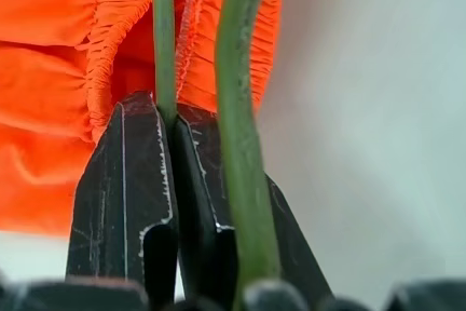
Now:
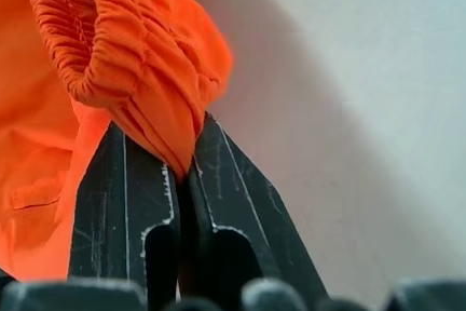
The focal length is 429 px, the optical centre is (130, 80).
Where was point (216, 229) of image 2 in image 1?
on the gripper
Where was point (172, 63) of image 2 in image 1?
moved
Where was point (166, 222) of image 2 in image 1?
on the gripper
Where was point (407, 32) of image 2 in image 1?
out of view
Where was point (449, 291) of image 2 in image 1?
on the gripper
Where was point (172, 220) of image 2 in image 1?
on the gripper
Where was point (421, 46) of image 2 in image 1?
out of view
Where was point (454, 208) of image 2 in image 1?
out of view
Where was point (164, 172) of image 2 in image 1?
on the gripper
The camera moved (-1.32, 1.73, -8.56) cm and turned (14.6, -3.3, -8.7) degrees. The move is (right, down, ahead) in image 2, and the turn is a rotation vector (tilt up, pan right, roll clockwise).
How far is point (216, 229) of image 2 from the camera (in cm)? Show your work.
Same point in image 1: it moves with the camera, so can't triangulate
Estimated depth ≈ 5.9 cm
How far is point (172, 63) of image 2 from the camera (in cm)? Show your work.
Same point in image 1: it moved, so can't triangulate
Estimated depth ≈ 7.0 cm
